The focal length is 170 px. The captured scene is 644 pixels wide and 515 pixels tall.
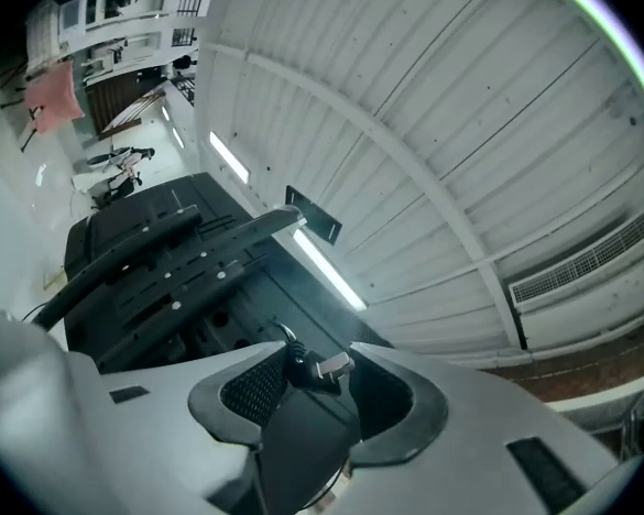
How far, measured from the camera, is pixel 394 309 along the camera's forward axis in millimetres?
2039

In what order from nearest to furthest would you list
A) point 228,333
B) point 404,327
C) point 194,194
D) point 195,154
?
point 228,333 < point 194,194 < point 404,327 < point 195,154

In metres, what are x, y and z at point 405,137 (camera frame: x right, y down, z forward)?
(0.645, -0.938, 1.048)

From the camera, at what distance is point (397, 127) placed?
1.040m

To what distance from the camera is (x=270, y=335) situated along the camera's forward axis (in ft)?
0.928

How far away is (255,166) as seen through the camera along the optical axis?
2.360 meters

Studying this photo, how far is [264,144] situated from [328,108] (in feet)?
3.711

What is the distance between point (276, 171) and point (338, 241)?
129.8cm

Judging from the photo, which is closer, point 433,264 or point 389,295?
point 433,264

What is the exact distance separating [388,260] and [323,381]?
5.892 feet

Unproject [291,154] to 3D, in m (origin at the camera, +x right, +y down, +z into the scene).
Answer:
(-0.371, -1.244, 1.811)

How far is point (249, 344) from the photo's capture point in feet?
0.852

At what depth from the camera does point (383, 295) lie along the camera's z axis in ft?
6.688

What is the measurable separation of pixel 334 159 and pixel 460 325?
2.256 m

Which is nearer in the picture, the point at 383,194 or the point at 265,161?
the point at 383,194

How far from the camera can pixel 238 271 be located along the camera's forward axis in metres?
0.286

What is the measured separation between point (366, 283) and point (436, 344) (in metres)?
1.345

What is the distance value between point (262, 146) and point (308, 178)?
94.1 centimetres

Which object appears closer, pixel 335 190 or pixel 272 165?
pixel 335 190

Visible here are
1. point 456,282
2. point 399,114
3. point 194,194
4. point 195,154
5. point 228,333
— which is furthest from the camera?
point 195,154

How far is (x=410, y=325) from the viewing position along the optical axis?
2001 mm

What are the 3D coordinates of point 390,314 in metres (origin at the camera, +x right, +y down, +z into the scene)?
(0.952, 0.788, 2.145)

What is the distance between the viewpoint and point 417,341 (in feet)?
6.726
